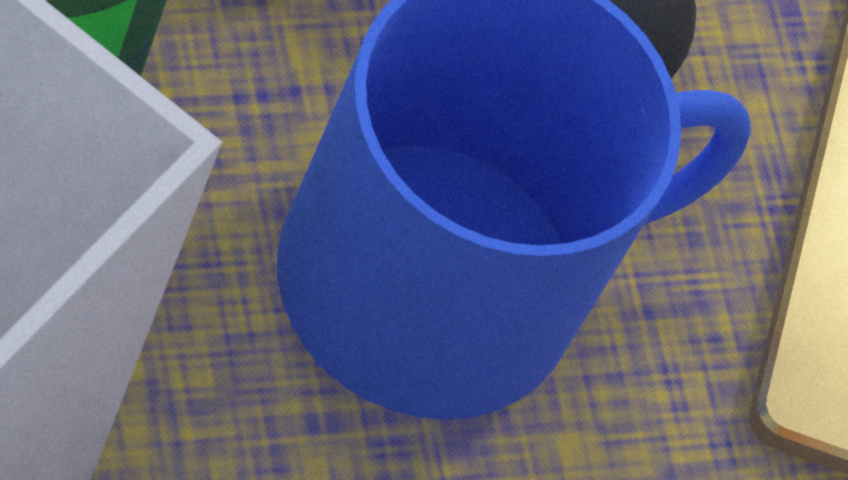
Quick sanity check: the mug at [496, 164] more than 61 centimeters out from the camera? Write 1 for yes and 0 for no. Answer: 1
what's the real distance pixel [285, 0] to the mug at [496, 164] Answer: Estimated: 8.2 centimeters.
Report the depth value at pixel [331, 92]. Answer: I'd say 105.5 centimeters.
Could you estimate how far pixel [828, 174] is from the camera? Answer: Looks like 106.9 centimeters.
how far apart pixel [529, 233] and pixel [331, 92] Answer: Straight line: 7.3 centimeters.
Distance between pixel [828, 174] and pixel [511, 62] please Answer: Roughly 12.0 centimeters.
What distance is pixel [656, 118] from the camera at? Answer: Maybe 96.6 centimeters.
